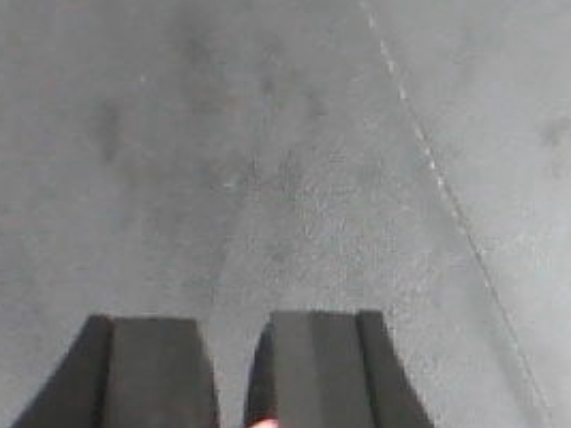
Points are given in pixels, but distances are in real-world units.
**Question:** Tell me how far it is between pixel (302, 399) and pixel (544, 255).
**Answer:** Around 5 in.

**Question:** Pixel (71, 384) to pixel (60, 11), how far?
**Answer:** Around 5 in.

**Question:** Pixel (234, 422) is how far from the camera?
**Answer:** Around 8 in.

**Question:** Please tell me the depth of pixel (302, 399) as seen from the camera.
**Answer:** Around 4 in.

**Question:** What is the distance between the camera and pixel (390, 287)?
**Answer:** Around 8 in.

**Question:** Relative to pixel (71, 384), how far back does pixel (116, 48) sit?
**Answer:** Around 4 in.

